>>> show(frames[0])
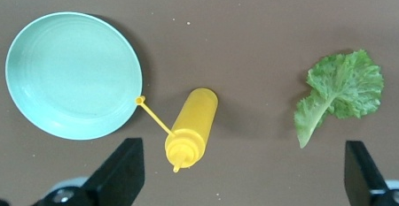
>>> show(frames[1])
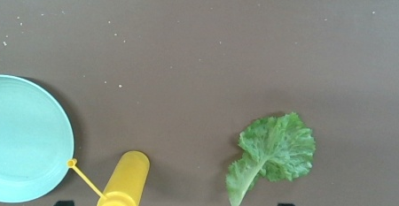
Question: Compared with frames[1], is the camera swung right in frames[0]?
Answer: No.

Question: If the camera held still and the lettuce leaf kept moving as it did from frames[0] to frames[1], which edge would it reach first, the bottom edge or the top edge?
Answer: The bottom edge.

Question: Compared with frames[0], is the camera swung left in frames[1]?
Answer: No.

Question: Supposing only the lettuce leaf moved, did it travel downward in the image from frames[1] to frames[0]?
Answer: No.

